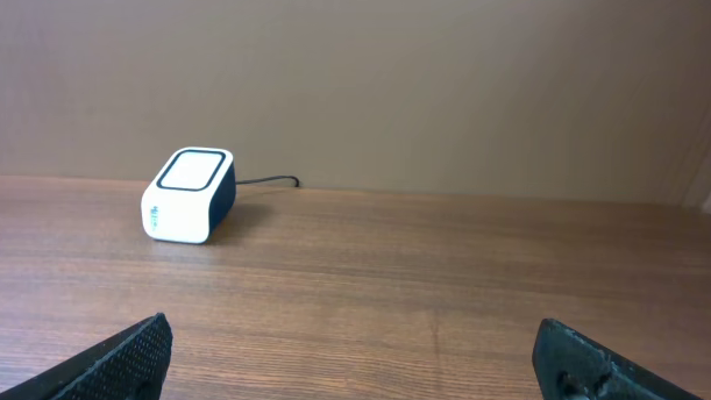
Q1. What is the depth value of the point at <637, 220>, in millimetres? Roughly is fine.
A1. The point at <637, 220> has a depth from the camera of 571 mm.

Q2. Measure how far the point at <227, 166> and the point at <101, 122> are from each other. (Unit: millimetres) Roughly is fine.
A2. Between the point at <227, 166> and the point at <101, 122>, the distance is 280 mm.

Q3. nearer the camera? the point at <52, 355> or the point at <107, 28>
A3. Of the point at <52, 355> and the point at <107, 28>, the shallower in depth is the point at <52, 355>.

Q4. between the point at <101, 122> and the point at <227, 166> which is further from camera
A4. Comparing how far the point at <101, 122> and the point at <227, 166> are from the camera, the farther is the point at <101, 122>.

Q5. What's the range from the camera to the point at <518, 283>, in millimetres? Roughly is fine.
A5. The point at <518, 283> appears at a camera distance of 423 mm.

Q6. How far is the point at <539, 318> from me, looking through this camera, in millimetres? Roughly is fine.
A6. The image puts the point at <539, 318> at a depth of 373 mm.

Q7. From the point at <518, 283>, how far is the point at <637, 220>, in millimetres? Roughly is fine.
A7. A string stretched from the point at <518, 283> to the point at <637, 220> would measure 293 mm.

